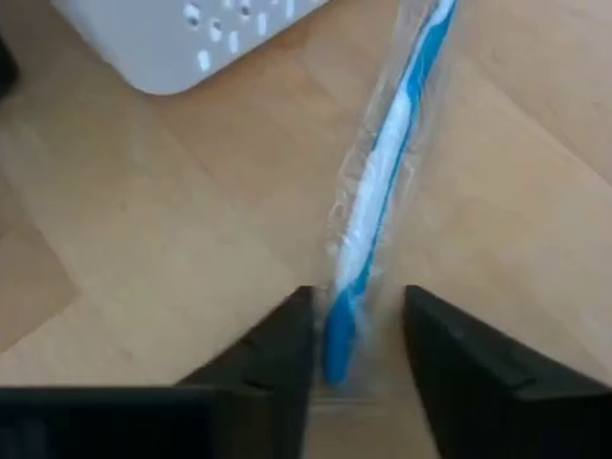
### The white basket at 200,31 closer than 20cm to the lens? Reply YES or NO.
YES

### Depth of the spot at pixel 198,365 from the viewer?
10.2cm

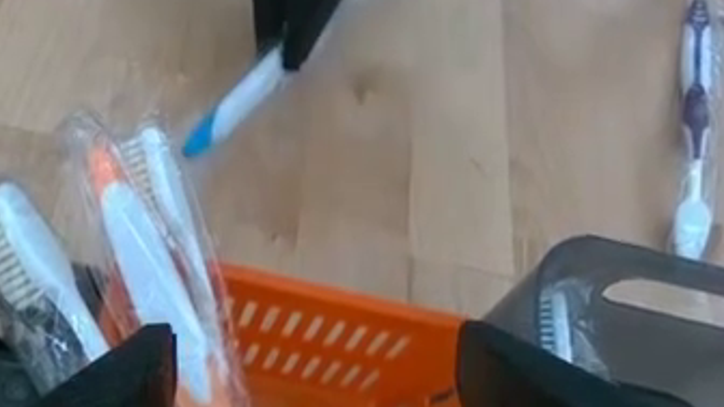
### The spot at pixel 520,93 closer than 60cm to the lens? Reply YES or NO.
YES

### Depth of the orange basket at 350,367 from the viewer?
23.3cm

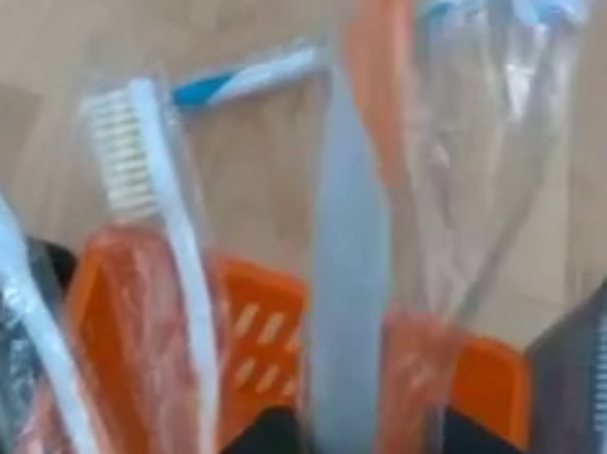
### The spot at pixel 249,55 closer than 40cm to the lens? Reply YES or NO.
YES

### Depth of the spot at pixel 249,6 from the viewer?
30.5cm

